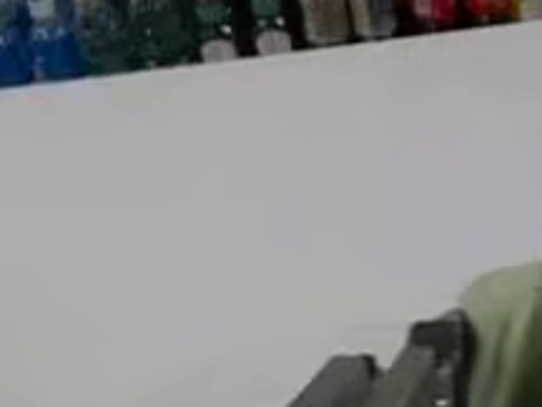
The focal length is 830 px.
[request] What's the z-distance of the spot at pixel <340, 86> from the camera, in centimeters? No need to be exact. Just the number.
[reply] 34
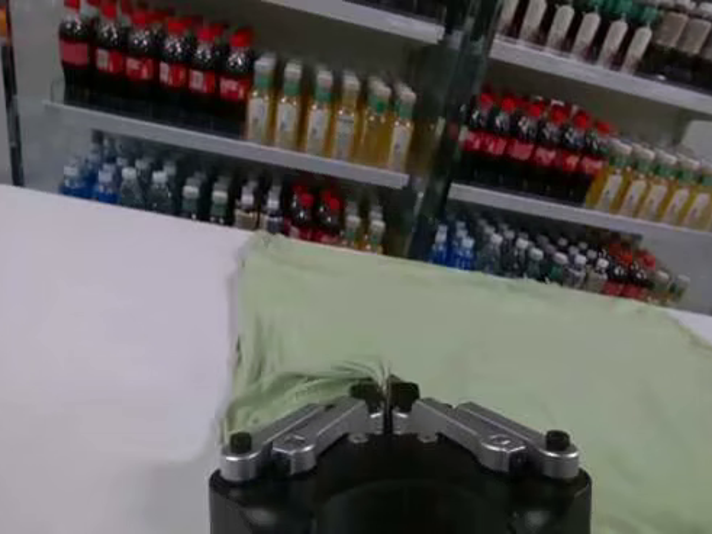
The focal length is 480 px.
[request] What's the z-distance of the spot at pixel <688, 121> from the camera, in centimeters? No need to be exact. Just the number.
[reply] 166
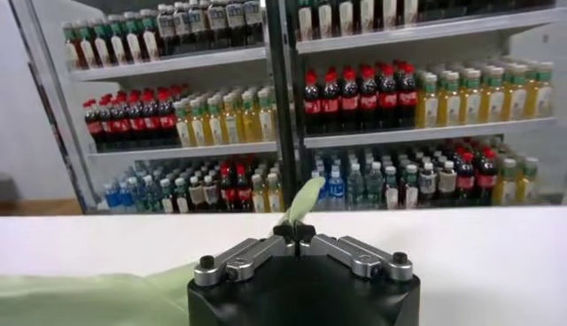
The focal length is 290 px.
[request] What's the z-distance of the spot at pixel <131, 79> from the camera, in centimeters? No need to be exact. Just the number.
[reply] 155
